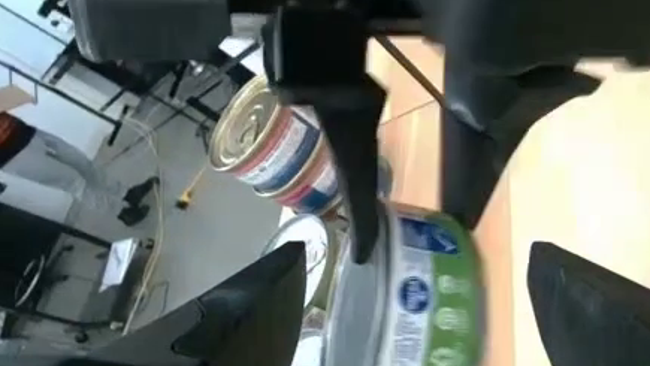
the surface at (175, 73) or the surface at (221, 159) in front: The surface at (221, 159)
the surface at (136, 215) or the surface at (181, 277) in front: The surface at (181, 277)
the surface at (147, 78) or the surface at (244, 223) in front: The surface at (244, 223)
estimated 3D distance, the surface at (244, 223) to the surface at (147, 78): 240 cm
